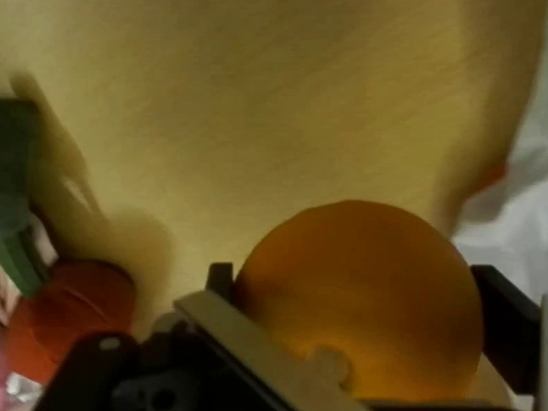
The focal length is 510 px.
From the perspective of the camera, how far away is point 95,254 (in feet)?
1.14

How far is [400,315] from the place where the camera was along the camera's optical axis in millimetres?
126

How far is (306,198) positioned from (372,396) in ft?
0.58

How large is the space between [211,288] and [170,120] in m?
0.17

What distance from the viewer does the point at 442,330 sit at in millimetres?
128

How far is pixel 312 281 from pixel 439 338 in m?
0.03

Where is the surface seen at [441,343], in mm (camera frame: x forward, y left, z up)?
(128, -42, -34)

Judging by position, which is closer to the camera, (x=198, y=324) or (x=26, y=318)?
(x=198, y=324)

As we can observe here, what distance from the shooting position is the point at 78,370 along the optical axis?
0.10 m

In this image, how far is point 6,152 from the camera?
0.28 meters

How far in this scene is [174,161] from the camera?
299 mm

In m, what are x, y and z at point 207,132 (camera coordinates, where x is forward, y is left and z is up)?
(0.285, 0.038, 0.041)

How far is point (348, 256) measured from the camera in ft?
0.44

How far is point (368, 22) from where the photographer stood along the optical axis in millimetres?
240

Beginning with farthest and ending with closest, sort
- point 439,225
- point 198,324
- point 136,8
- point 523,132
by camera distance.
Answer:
point 439,225 > point 136,8 > point 523,132 > point 198,324

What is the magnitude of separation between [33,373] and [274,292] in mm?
240

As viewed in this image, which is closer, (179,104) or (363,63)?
(363,63)
